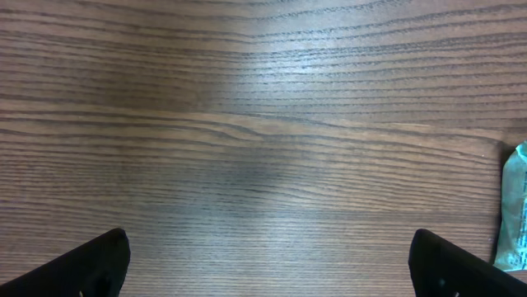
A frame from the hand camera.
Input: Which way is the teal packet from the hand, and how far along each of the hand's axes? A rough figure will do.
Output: 231 mm to the right / 125 mm down / 109 mm forward
